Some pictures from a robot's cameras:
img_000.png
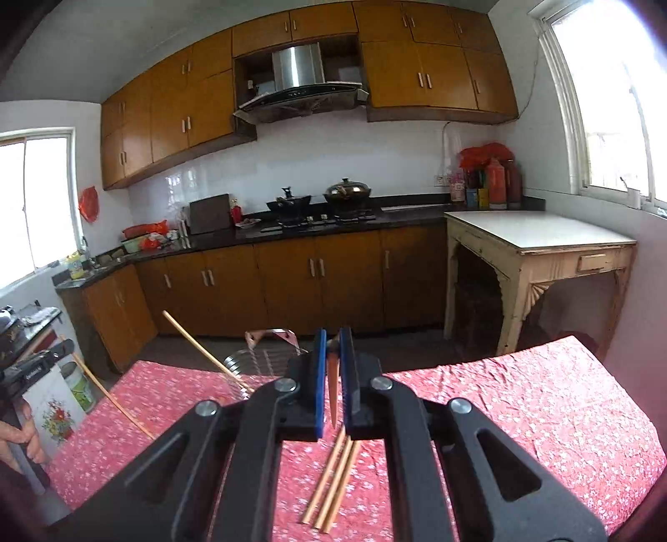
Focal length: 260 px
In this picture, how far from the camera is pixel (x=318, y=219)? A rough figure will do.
Approx. 1631 millimeters.
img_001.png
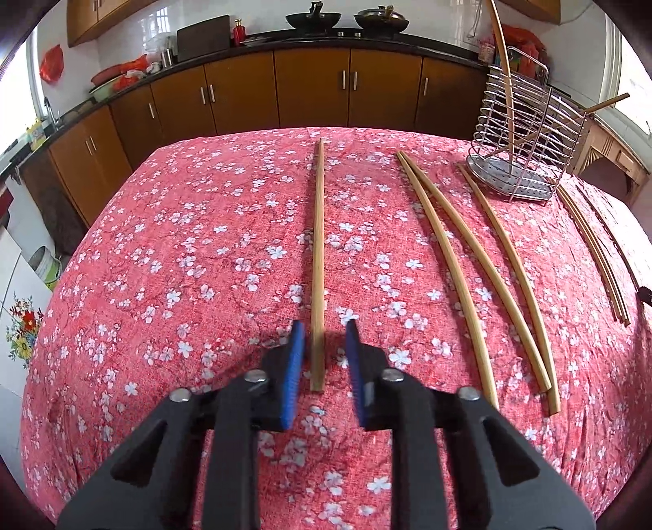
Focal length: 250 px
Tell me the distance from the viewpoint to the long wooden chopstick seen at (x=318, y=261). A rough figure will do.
Approx. 157 millimeters.
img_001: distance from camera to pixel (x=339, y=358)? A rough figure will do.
Approx. 120 millimeters.
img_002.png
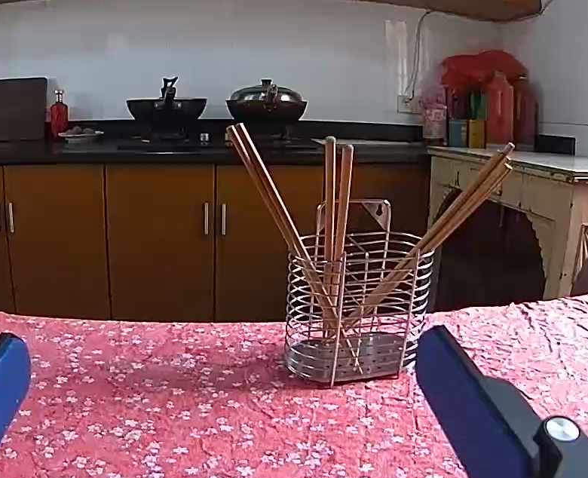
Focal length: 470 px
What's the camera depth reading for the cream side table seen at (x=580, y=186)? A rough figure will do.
Approx. 894 millimeters.
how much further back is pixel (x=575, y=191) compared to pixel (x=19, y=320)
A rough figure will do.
Approx. 397 millimeters.
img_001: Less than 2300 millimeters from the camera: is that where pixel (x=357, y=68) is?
Yes.
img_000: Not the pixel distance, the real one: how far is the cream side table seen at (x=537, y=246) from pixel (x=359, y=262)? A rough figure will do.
Approx. 1016 millimeters.
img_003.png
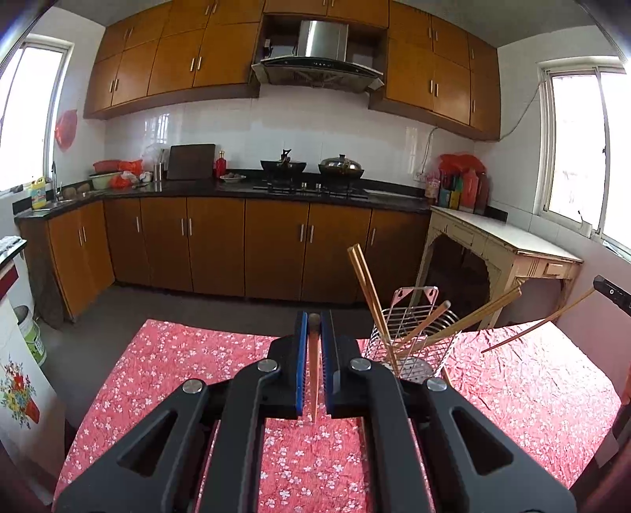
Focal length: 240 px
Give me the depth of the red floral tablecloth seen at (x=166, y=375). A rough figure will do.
Approx. 311 millimeters.
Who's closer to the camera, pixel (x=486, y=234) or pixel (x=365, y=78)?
Pixel (x=486, y=234).
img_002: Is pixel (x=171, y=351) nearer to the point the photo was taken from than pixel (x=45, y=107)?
Yes.
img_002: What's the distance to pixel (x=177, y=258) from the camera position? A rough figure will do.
Approx. 1576 millimeters.
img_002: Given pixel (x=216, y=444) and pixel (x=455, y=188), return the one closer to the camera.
Pixel (x=216, y=444).
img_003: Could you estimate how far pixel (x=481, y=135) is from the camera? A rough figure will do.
Approx. 1518 millimeters.
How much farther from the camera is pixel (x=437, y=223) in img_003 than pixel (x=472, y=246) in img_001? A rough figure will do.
1161 millimeters.
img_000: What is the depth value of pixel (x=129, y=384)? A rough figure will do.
Approx. 460 millimeters.
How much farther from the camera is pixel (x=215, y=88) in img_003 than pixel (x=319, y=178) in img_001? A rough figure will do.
1056 millimeters.
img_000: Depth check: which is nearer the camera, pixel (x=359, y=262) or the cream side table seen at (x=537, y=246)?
The cream side table seen at (x=537, y=246).
